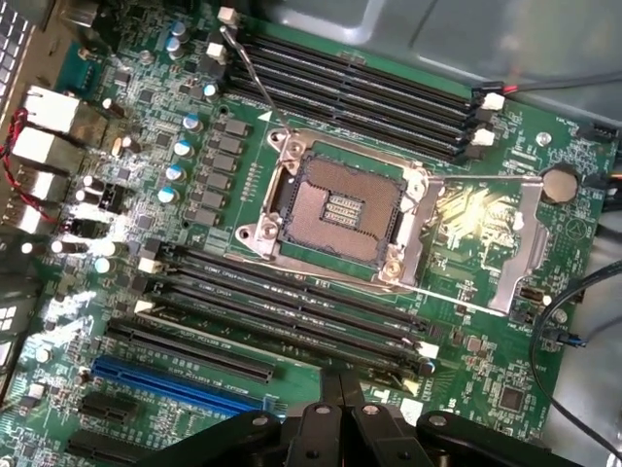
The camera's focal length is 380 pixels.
Operator: Need depth of the spot at (134, 121) from the camera. Give it in centimetres. Digits only.
Robot: 21.1
Operator: Looking at this photo, what's the depth of the spot at (592, 353)? Give it in centimetres. Digits only.
Robot: 22.7
Operator: For this image, determine the depth of the spot at (490, 112). Give it in centimetres. Digits only.
Robot: 19.8
Operator: How far does the spot at (225, 41) lie from the point of view of this shot? Give it in centimetres. Digits only.
Robot: 19.7
Operator: What is the depth value of the spot at (463, 239)? Give it in centimetres. Digits only.
Robot: 21.5
Operator: Depth to the spot at (337, 210), please. Give it in centimetres. Digits only.
Robot: 21.2
Operator: how far away is the spot at (337, 210) from the spot at (76, 396)
Give it in centimetres. Digits only.
Robot: 17.3
Operator: Between the spot at (592, 353) and the spot at (463, 239), how far is it? Give it in centimetres. Digits only.
Robot: 10.8
